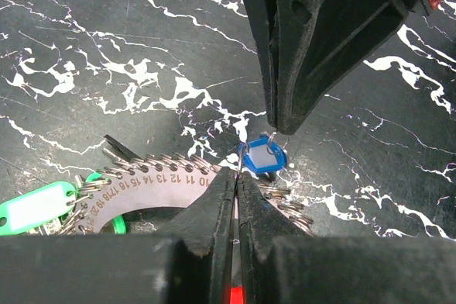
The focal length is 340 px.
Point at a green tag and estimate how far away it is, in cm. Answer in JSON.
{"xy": [38, 206], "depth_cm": 20.2}
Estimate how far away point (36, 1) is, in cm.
24.9
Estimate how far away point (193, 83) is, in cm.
25.1
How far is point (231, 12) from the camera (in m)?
0.279
